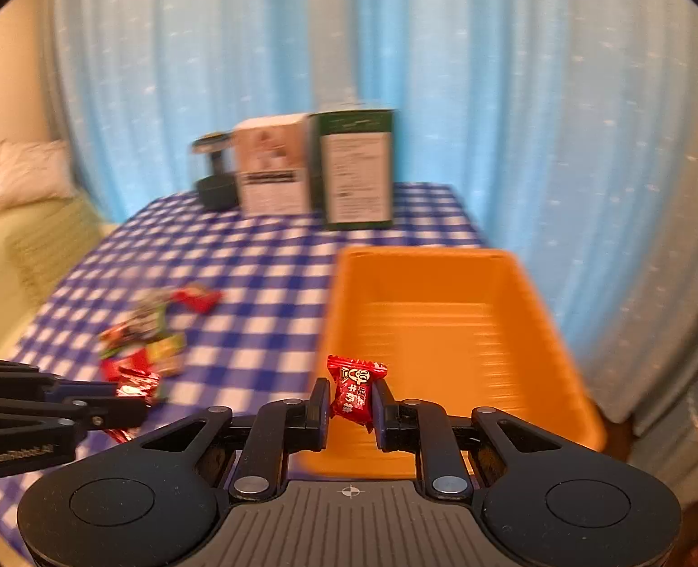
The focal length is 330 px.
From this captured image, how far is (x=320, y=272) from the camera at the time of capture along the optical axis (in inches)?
18.58

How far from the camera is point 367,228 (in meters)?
0.568

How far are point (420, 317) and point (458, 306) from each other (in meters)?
0.053

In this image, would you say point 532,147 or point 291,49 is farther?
point 291,49

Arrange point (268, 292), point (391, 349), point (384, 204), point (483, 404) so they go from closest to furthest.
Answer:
point (483, 404), point (391, 349), point (268, 292), point (384, 204)

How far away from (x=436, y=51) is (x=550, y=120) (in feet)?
0.986

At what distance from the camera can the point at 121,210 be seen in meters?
1.262

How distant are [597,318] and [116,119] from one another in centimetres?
188.3

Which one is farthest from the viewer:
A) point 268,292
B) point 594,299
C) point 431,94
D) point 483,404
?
point 594,299

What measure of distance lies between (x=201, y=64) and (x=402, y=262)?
0.889 metres

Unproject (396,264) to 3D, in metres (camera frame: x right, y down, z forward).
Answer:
(0.055, -0.022, 0.394)

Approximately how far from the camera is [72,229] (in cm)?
101.3

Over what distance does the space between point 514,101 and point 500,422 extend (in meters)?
0.803

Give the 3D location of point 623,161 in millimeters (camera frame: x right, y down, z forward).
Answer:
(657, -310, 579)

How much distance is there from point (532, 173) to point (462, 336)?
574mm

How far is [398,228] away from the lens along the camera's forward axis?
1.870 ft

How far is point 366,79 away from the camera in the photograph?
2.304ft

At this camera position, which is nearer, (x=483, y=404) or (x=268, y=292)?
(x=483, y=404)

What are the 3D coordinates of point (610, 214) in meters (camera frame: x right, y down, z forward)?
(0.661, -0.188, 0.663)

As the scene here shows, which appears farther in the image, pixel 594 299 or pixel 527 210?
pixel 594 299

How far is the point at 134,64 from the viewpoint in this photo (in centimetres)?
80.1

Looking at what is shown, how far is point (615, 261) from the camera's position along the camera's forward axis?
74.3 centimetres

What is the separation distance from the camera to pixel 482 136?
2.382ft
